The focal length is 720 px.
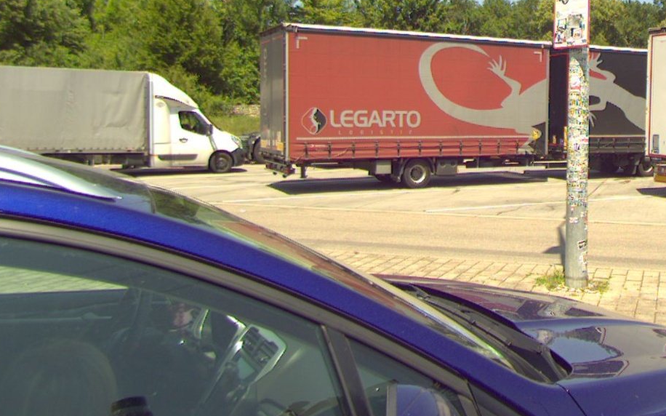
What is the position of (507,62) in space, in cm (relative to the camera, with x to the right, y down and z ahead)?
(491, -397, 1961)

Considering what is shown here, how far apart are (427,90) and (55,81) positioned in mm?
11183

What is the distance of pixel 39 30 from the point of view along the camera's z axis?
41047mm

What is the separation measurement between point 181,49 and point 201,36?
1509 millimetres

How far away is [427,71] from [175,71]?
19.0 m

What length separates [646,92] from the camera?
16.3 m

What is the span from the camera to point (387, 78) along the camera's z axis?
730 inches

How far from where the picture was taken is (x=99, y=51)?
40.1 metres

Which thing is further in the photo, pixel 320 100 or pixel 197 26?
pixel 197 26

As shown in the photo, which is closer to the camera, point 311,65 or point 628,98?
point 311,65

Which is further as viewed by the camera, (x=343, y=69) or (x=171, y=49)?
(x=171, y=49)

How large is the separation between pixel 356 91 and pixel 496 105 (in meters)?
4.23

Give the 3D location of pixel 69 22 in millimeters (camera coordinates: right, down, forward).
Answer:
(-14450, -10116, 43548)

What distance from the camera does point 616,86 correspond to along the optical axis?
20948mm

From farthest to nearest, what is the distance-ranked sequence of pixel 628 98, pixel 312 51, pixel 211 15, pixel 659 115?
pixel 211 15
pixel 628 98
pixel 312 51
pixel 659 115

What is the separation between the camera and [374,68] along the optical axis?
1846 cm

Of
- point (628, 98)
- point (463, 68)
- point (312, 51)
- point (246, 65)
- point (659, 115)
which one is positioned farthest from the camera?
point (246, 65)

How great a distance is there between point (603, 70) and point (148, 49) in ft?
82.3

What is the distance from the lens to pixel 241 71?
4183cm

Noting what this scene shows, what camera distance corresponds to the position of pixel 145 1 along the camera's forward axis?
39206 millimetres

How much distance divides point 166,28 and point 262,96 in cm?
2102

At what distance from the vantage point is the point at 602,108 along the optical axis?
20.9 meters

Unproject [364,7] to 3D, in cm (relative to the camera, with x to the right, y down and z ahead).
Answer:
(198, -1190, 4420)
